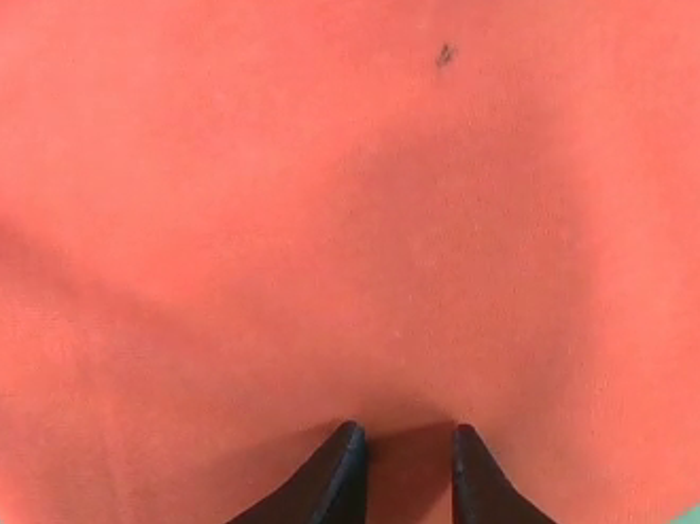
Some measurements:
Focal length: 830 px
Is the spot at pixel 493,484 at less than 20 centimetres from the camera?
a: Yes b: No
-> a
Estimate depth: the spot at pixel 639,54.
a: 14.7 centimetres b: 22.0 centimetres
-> a
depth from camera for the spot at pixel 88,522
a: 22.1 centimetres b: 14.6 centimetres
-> b
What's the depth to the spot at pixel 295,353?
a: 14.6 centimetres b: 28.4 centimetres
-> a
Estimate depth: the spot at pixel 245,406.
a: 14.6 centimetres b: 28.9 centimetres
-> a
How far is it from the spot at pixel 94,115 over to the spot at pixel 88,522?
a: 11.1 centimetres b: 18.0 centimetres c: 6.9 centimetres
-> c
